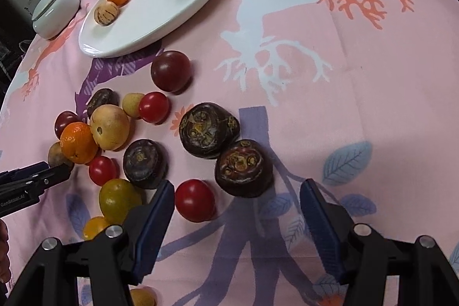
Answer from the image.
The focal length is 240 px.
1. Now find how far the dark purple fruit at x=243, y=168 is from the red tomato at x=194, y=199. (Unit: cm) Roughly is fine.
About 4 cm.
2. need width of the dark purple fruit
(Unit: cm) Roughly is fine.
I'd put it at 4 cm.
3. Please report the distance between the lens and the dark purple fruit. (Unit: cm) Roughly is fine.
16 cm from the camera.
